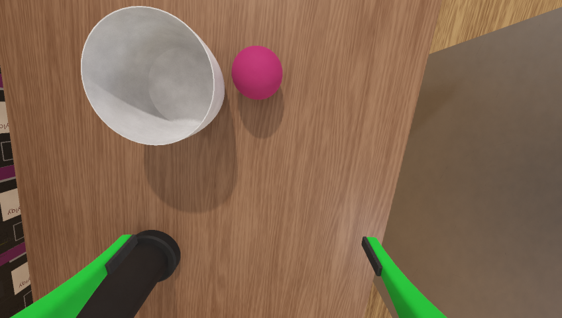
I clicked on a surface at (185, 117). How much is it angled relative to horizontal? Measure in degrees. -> 0°.
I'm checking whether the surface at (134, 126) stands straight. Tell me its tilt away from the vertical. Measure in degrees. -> 5°.
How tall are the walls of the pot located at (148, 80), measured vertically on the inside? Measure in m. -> 0.097 m.
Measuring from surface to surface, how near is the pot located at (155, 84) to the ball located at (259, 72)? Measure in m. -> 0.011 m.
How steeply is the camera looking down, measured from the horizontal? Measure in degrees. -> 77°.
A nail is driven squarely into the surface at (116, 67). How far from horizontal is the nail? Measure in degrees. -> 7°.
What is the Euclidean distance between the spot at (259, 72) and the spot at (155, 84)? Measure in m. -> 0.166 m.
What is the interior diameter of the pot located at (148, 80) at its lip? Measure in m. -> 0.134 m.
